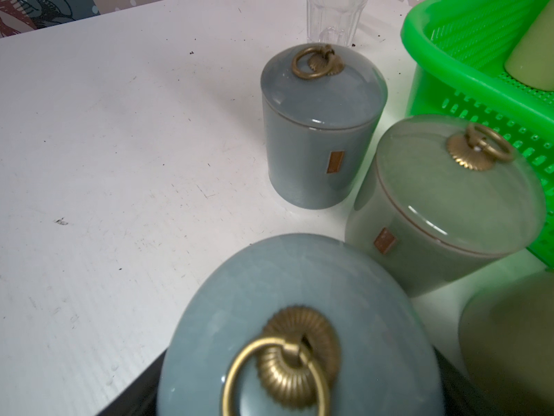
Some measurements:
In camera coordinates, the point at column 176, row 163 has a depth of 22.1 cm.
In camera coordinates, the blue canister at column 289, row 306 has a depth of 6.5 cm.
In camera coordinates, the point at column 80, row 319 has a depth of 15.9 cm.
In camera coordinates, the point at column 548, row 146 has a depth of 12.0 cm.
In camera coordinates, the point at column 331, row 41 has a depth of 29.8 cm.
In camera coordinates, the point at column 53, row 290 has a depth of 16.8 cm.
